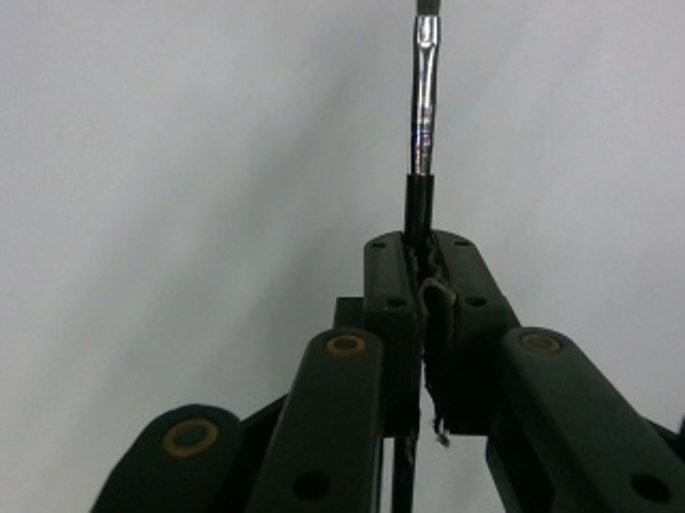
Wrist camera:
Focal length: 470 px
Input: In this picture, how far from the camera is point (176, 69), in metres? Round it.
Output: Maybe 0.18 m.
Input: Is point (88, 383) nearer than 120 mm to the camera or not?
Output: no
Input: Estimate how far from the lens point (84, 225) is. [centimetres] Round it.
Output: 19 cm.
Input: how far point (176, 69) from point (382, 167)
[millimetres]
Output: About 87 mm, straight-line.
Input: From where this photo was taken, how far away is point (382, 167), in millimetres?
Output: I'd say 165 mm.
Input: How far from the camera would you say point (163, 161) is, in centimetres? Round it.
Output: It's about 18 cm away.
